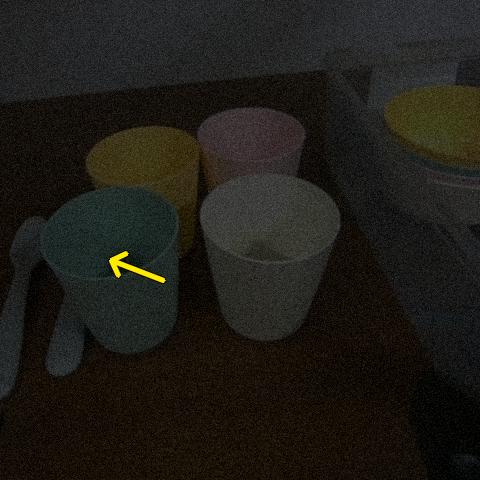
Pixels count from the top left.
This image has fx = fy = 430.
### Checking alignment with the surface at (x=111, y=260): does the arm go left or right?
Left

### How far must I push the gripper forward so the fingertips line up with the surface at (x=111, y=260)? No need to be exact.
Roughly 186 millimeters

